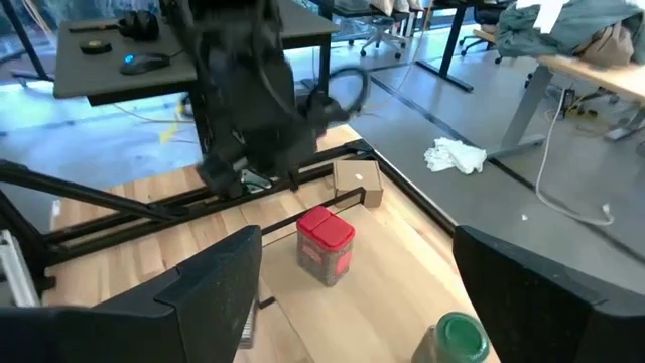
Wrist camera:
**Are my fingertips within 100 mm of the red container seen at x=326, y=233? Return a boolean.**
False

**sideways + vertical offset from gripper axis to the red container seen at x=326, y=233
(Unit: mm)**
Left 13 mm; down 136 mm

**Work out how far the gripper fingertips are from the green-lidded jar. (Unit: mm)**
approx 223 mm

